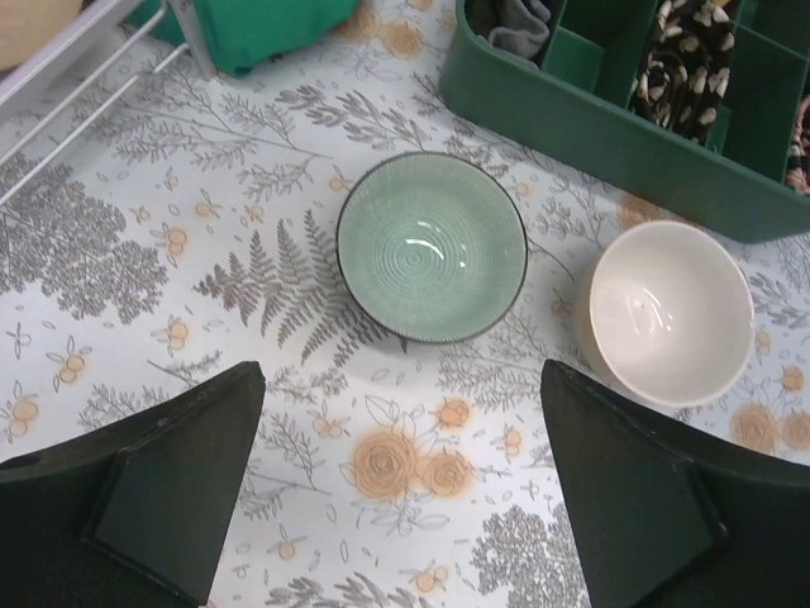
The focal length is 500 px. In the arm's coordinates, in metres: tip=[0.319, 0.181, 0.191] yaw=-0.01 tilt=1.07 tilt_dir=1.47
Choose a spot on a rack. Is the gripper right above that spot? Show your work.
Rack: pixel (23, 85)
Going straight down, the gripper lands at: (358, 391)
Gap right in the picture ~ -0.161 m
Gap up in the picture ~ 0.130 m
Picture right, in the arm's axes = (cos(yaw), sin(yaw)) = (cos(-0.01), sin(-0.01)) = (1.000, -0.010)
Picture up, in the arm's axes = (-sin(yaw), cos(yaw)) = (0.010, 1.000)
Move = gap right * picture right + gap up * picture up = -0.161 * (1.000, -0.010) + 0.130 * (0.010, 1.000) = (-0.160, 0.132) m
New position = tip + move = (0.319, 0.181) + (-0.160, 0.132) = (0.159, 0.313) m
Distance to move = sqrt((-0.160)**2 + 0.132**2) = 0.207 m
Lined up (within 0.02 m)? 0.207 >= 0.02, so no
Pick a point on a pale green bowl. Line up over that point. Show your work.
Pale green bowl: pixel (432, 233)
Going straight down, the gripper lands at: (358, 391)
Gap right in the picture ~ 0.044 m
Gap up in the picture ~ 0.102 m
Picture right, in the arm's axes = (cos(yaw), sin(yaw)) = (cos(-0.01), sin(-0.01)) = (1.000, -0.010)
Picture up, in the arm's axes = (-sin(yaw), cos(yaw)) = (0.010, 1.000)
Move = gap right * picture right + gap up * picture up = 0.044 * (1.000, -0.010) + 0.102 * (0.010, 1.000) = (0.045, 0.102) m
New position = tip + move = (0.319, 0.181) + (0.045, 0.102) = (0.364, 0.283) m
Distance to move = sqrt(0.045**2 + 0.102**2) = 0.111 m
Lined up to begin with (within 0.02 m)? 0.111 >= 0.02, so no
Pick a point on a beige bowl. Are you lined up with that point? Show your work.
Beige bowl: pixel (32, 24)
Going straight down, the gripper lands at: (358, 391)
Gap right in the picture ~ -0.180 m
Gap up in the picture ~ 0.184 m
Picture right, in the arm's axes = (cos(yaw), sin(yaw)) = (cos(-0.01), sin(-0.01)) = (1.000, -0.010)
Picture up, in the arm's axes = (-sin(yaw), cos(yaw)) = (0.010, 1.000)
Move = gap right * picture right + gap up * picture up = -0.180 * (1.000, -0.010) + 0.184 * (0.010, 1.000) = (-0.178, 0.186) m
New position = tip + move = (0.319, 0.181) + (-0.178, 0.186) = (0.141, 0.367) m
Distance to move = sqrt((-0.178)**2 + 0.186**2) = 0.257 m
Lined up (within 0.02 m)? 0.257 >= 0.02, so no
